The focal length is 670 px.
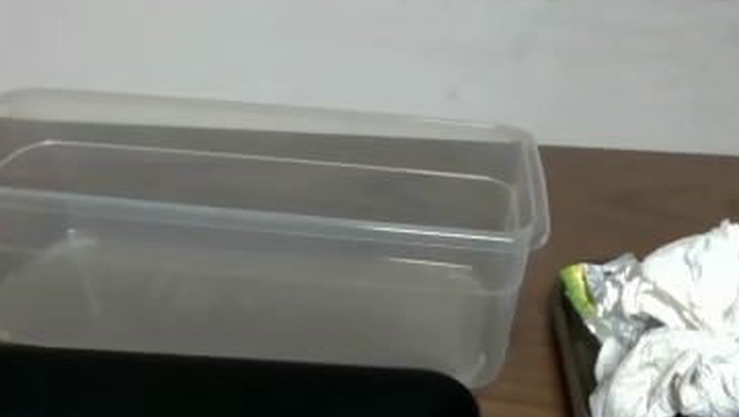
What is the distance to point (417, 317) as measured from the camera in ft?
1.031

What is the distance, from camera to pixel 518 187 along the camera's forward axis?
0.347 m

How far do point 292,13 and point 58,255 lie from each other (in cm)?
29.8

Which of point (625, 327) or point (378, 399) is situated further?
point (625, 327)

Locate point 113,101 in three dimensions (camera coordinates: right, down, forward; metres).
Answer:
(-0.161, -0.067, 0.437)

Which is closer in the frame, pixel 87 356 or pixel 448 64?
pixel 87 356

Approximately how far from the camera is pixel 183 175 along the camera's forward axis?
0.445 metres

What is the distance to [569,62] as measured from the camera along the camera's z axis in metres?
0.552

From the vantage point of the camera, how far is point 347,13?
0.546 m

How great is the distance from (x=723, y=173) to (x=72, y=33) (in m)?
0.560

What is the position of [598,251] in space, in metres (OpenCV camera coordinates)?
(0.157, 0.030, 0.447)

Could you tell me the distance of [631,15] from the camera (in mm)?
531

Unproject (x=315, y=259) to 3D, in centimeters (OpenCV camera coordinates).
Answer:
(-2.4, 2.4, 30.6)

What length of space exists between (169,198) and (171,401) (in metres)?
0.182

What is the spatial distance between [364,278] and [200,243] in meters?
0.077

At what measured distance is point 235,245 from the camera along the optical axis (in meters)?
0.310

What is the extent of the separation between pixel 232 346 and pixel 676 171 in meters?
0.410

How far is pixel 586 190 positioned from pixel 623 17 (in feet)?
0.468

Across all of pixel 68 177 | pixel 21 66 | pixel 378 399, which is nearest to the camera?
pixel 378 399

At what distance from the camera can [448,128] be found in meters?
0.398

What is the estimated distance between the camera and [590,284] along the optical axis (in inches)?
13.94

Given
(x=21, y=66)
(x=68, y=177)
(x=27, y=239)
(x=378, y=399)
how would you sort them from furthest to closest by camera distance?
(x=21, y=66), (x=68, y=177), (x=27, y=239), (x=378, y=399)
